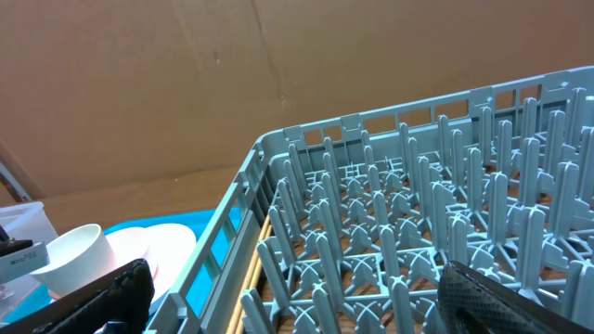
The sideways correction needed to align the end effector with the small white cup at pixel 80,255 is 23 centimeters to the left.
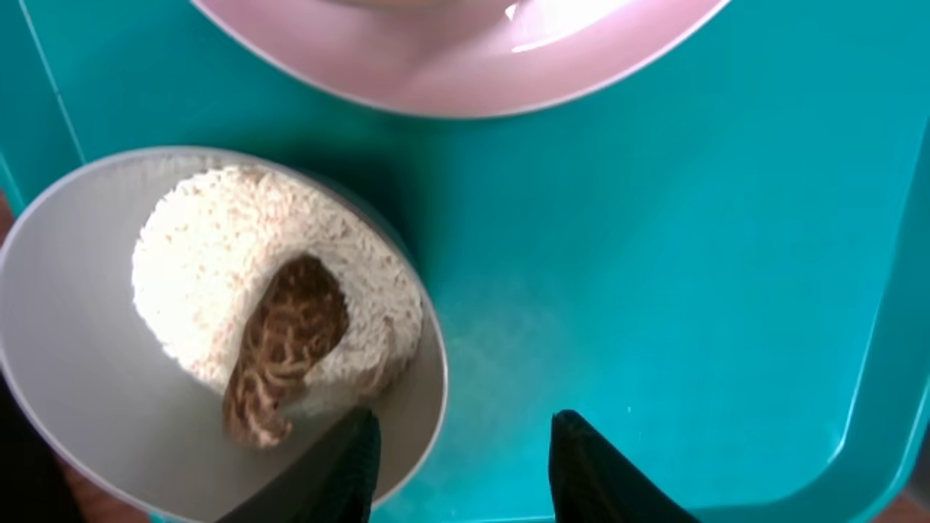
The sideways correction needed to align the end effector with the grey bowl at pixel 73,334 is 11 centimeters to the left.
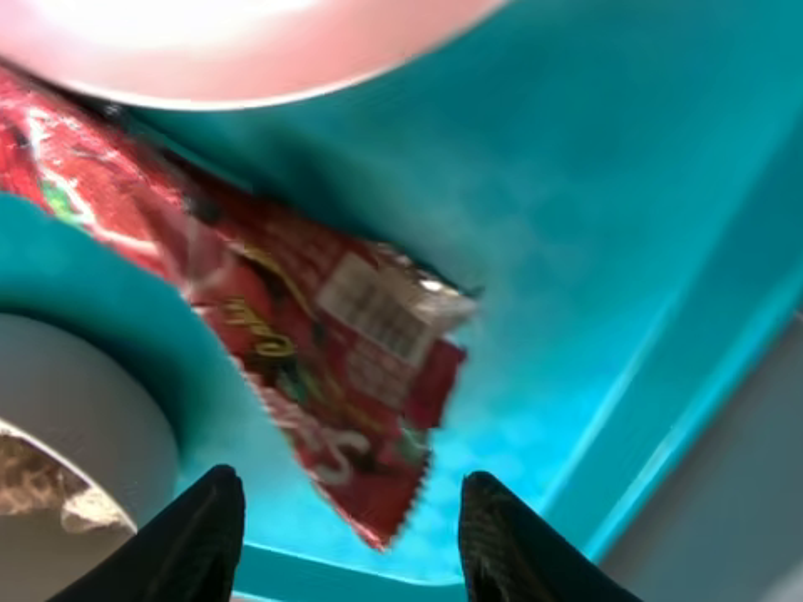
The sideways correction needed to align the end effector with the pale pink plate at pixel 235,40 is 2 centimeters to the left.
